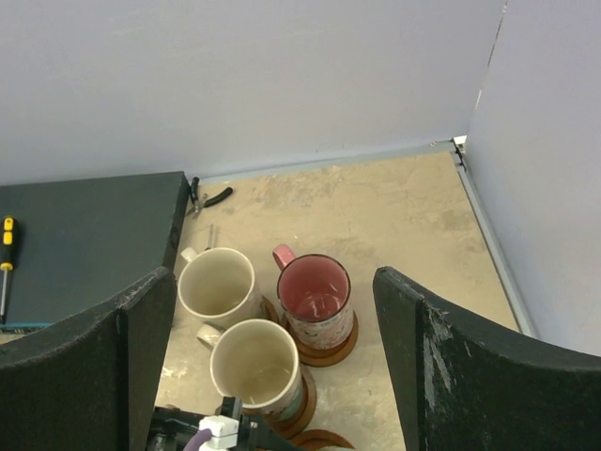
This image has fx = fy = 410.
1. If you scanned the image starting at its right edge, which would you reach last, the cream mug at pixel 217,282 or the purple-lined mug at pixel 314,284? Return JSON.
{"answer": "the cream mug"}
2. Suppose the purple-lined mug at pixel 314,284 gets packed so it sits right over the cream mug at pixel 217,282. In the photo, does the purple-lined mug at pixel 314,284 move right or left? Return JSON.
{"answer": "left"}
